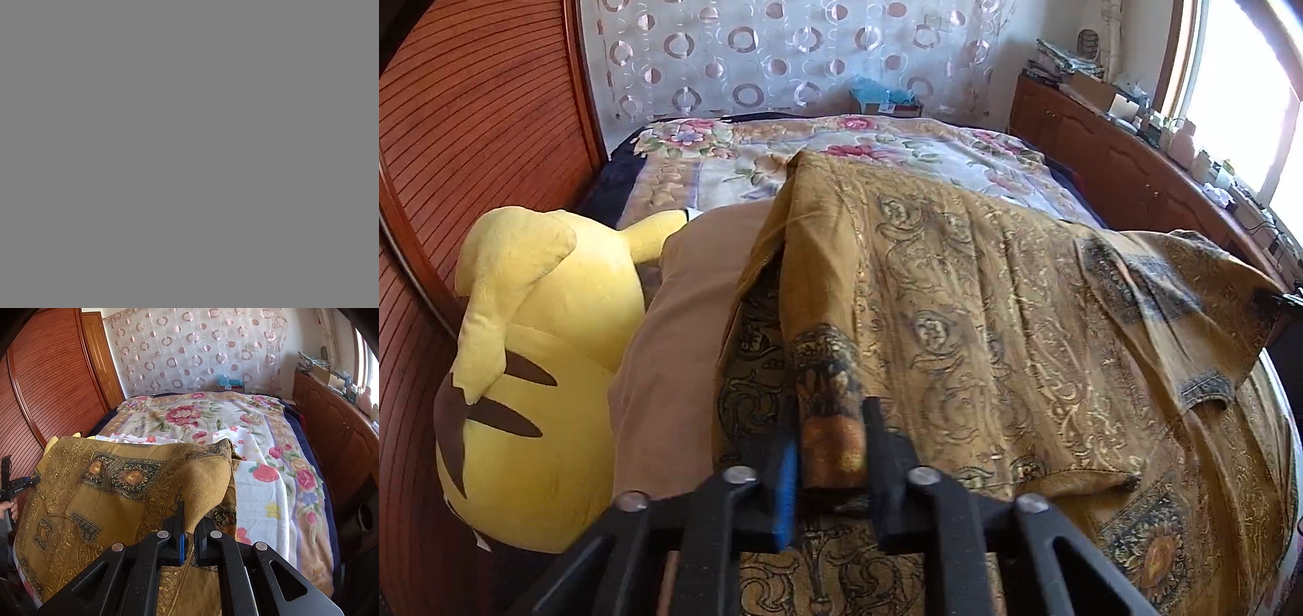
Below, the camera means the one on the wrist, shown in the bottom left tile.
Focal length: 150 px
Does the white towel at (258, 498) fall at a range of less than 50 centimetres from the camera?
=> yes
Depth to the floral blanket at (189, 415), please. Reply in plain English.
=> It's roughly 89.0 centimetres from the lens.
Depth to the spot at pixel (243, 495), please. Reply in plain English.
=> It's about 19.2 centimetres away.
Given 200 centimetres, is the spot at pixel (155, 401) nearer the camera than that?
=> yes
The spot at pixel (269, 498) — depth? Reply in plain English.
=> It's roughly 18.2 centimetres from the lens.
